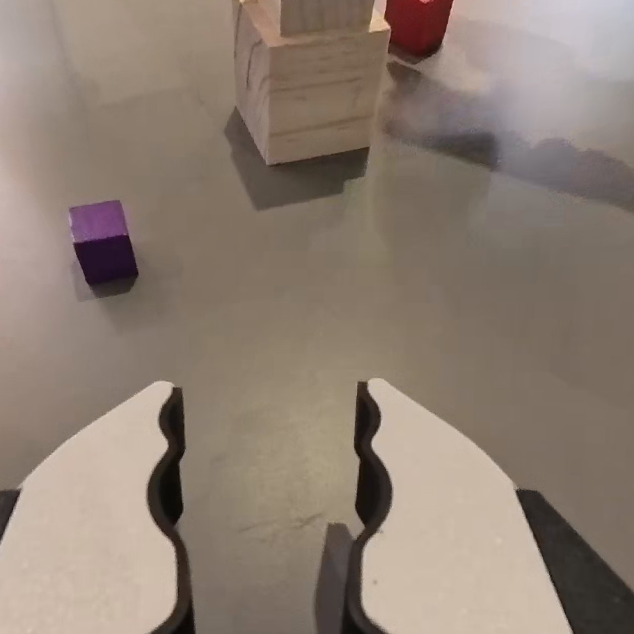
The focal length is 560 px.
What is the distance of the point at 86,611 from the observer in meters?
0.063

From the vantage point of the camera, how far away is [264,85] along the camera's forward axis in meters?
0.251

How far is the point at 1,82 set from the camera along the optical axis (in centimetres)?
30.2

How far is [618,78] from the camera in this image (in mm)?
343

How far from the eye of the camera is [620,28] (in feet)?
1.246

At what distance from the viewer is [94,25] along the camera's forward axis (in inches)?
13.56
